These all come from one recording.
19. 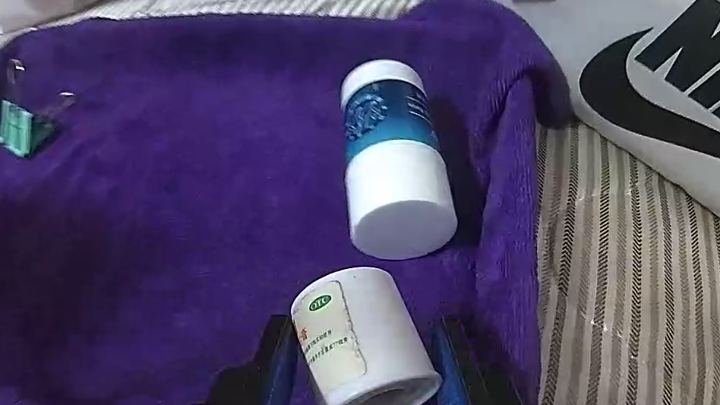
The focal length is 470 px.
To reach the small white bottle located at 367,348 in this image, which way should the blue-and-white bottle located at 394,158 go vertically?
down
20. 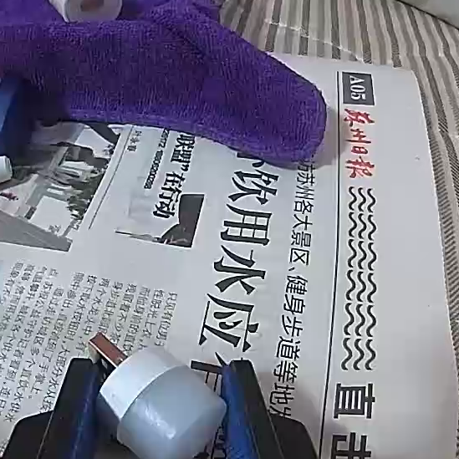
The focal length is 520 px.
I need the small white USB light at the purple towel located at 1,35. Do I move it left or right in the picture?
left
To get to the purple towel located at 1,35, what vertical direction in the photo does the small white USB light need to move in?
up
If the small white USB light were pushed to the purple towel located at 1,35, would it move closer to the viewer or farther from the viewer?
farther
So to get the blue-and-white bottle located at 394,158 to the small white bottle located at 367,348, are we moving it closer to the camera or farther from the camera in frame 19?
closer
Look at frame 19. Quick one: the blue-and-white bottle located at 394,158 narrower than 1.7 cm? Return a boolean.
False
